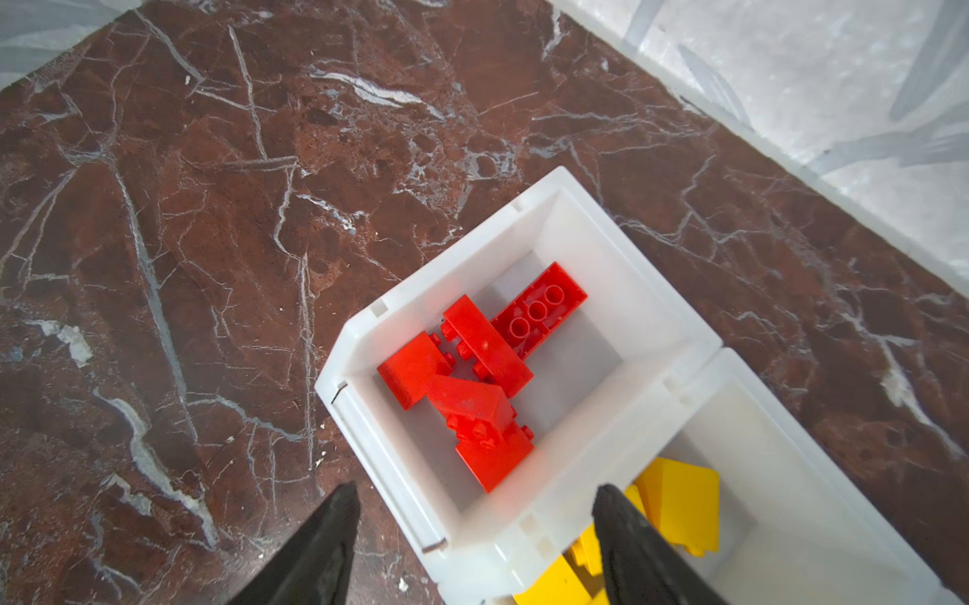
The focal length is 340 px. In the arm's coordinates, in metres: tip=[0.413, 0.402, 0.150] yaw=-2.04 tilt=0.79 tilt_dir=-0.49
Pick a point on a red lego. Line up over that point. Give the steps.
Red lego: pixel (553, 297)
Where the gripper would land: (464, 458)
Gap right in the image: about 0.059 m
Gap up in the image: about 0.094 m
Image right, in the arm's axes = (cos(yaw), sin(yaw)) = (cos(-2.04), sin(-2.04)) = (-0.452, -0.892)
Image up, in the arm's axes = (-sin(yaw), cos(yaw)) = (0.892, -0.452)
Move = gap right * image right + gap up * image up = 0.059 * (-0.452, -0.892) + 0.094 * (0.892, -0.452) = (0.057, -0.095) m
Goal = tip + move = (0.413, 0.402) + (0.057, -0.095) = (0.470, 0.307) m
Length of the move = sqrt(0.057^2 + (-0.095)^2) = 0.111 m
Lined up already (within 0.02 m)? 0.111 >= 0.02, so no
